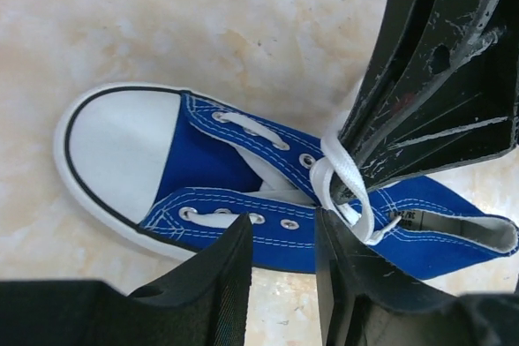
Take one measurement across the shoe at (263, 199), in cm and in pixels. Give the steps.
Real size ≈ 23.5 cm
Edges: (56, 133), (468, 265)
Size in pixels = sqrt((468 - 56)^2 + (265 - 133)^2) = 433 px
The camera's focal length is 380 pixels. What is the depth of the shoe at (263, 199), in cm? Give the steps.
Distance = focal length * real size / size in pixels = 380 * 23.5 / 433 = 20.6 cm
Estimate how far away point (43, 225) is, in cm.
20.8
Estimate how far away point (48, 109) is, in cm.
21.3
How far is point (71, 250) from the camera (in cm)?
21.1
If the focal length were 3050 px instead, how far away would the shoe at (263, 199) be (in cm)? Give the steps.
Distance = focal length * real size / size in pixels = 3050 * 23.5 / 433 = 165.5 cm
